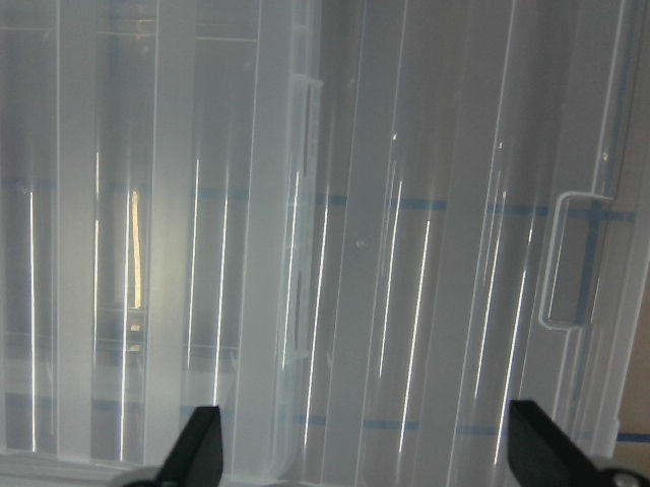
quick q: the spot at pixel 533,410 farther from cam than the spot at pixel 446,299? (yes/no)
no
Can you estimate how far the spot at pixel 187,162 is from the spot at pixel 289,74?
83 millimeters
Tell me the distance between the camera and the spot at pixel 187,162.
294 millimeters
So is the spot at pixel 152,335 further from the camera than 560 millimeters, would you say? (yes/no)
no
Let me know the depth of the spot at pixel 289,74.
288 millimeters
